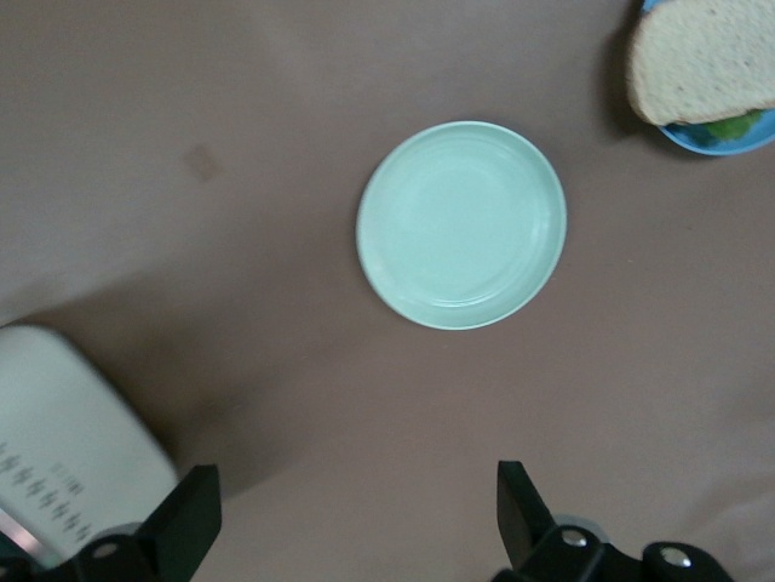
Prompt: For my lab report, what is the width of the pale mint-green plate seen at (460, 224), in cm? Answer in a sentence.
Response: Width-wise, the pale mint-green plate seen at (460, 224) comes in at 20.4 cm.

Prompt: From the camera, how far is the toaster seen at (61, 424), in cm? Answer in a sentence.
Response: In camera coordinates, the toaster seen at (61, 424) has a depth of 39.8 cm.

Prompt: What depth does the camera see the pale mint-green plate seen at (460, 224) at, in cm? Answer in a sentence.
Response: From the lens, the pale mint-green plate seen at (460, 224) is about 46.0 cm away.

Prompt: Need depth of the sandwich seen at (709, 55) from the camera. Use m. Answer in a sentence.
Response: In camera coordinates, the sandwich seen at (709, 55) has a depth of 0.401 m.

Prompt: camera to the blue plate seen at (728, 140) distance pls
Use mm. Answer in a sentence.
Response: The estimated depth of the blue plate seen at (728, 140) from the camera is 441 mm.

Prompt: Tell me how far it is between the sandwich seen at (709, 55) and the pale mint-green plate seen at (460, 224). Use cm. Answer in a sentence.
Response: As the crow flies, the sandwich seen at (709, 55) to the pale mint-green plate seen at (460, 224) is 25.4 cm.

